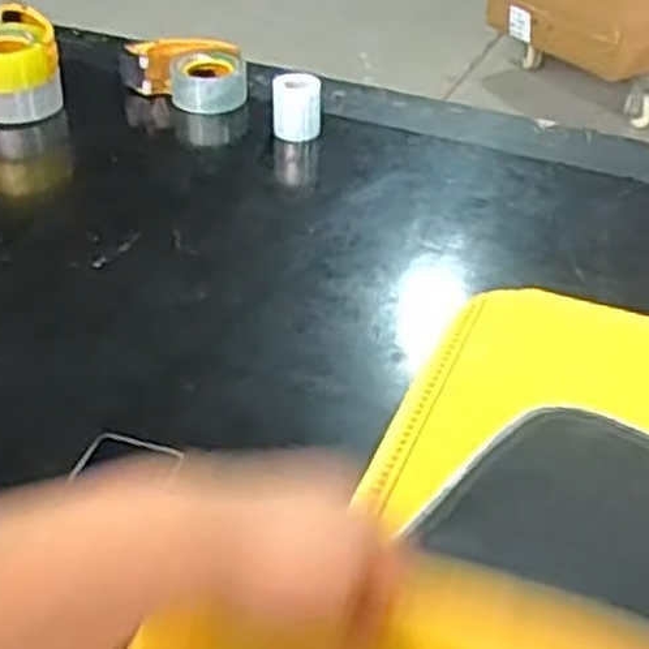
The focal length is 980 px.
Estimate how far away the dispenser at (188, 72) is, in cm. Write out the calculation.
Edge pixels: (121, 76), (246, 76)
Real size ≈ 17.1 cm
Size in pixels = 246 − 121 = 125 px
Distance = focal length × real size ÷ size in pixels = 980 × 17.1 ÷ 125 = 134.1 cm
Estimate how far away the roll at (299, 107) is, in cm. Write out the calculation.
Edge pixels: (296, 72), (296, 143)
Real size ≈ 8.9 cm
Size in pixels = 143 − 72 = 71 px
Distance = focal length × real size ÷ size in pixels = 980 × 8.9 ÷ 71 = 122.8 cm
